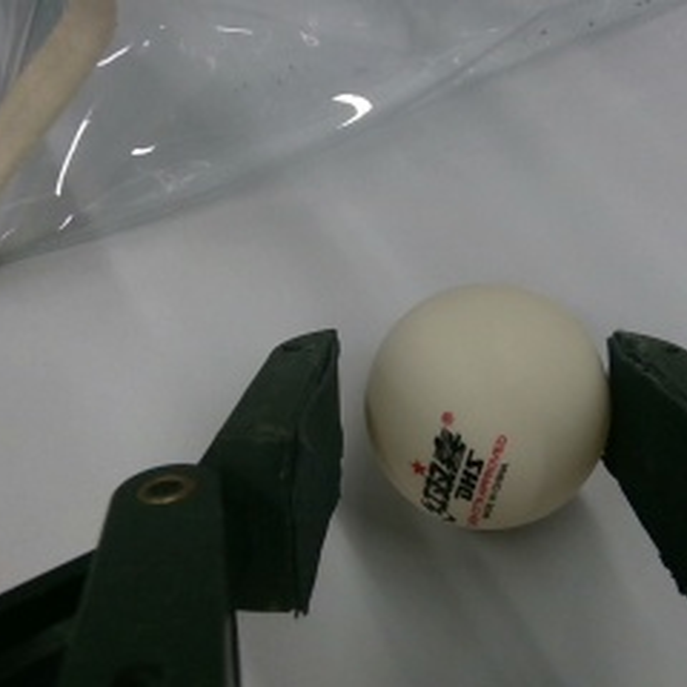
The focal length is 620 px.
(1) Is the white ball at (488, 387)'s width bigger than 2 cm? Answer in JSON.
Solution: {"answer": true}
